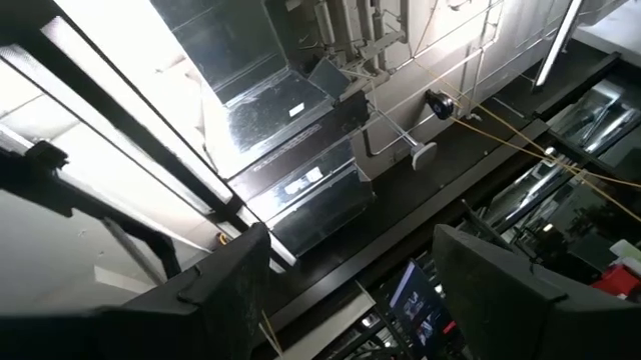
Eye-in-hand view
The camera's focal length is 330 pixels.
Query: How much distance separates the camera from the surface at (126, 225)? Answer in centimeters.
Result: 85.2
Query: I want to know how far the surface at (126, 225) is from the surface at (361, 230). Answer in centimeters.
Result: 282.8
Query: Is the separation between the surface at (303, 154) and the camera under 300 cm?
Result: yes
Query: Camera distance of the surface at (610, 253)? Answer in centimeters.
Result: 304.7
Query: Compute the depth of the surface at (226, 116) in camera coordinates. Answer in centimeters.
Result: 172.9
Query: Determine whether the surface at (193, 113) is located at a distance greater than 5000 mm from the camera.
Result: no
